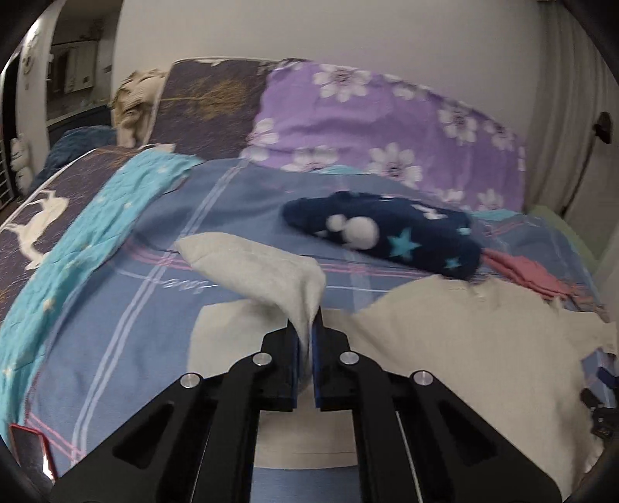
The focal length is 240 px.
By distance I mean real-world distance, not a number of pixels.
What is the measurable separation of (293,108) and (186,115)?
1.537ft

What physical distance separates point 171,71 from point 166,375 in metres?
1.232

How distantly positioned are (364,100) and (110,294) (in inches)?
41.78

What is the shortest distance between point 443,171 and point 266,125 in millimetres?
792

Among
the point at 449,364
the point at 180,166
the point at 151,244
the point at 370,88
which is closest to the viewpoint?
the point at 449,364

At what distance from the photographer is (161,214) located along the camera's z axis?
1.256 feet

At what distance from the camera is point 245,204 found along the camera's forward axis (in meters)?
0.505

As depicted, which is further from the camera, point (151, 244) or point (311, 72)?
point (311, 72)

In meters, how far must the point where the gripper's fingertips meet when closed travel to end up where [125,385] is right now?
0.221

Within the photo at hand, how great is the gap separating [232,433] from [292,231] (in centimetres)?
41.9

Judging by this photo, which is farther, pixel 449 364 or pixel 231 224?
pixel 231 224

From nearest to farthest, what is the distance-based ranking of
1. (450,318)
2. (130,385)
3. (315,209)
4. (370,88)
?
(130,385)
(450,318)
(315,209)
(370,88)

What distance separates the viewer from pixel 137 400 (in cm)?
15.9

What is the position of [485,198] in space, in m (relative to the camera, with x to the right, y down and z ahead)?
(0.896, -0.269, 0.921)

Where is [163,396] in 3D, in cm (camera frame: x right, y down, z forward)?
(-4.2, 4.2, 5.1)

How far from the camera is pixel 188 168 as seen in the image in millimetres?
502

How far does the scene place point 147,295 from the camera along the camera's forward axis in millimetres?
279

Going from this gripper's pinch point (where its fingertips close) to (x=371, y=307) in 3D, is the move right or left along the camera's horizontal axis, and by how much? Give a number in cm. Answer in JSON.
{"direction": "right", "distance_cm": 8.3}

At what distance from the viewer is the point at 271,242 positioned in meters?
0.407

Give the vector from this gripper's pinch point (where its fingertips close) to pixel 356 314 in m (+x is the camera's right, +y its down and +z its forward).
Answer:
(0.060, 0.038, 0.140)

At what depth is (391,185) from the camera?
692 mm

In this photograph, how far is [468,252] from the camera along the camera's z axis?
0.337 metres

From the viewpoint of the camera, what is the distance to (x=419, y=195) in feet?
2.216

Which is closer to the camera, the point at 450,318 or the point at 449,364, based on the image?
the point at 449,364

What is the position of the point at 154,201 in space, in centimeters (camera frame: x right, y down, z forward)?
(-30.3, -10.2, 39.8)

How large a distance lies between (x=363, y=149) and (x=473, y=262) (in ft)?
2.284

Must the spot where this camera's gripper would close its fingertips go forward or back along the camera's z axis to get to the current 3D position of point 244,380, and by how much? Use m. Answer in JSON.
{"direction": "back", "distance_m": 0.070}
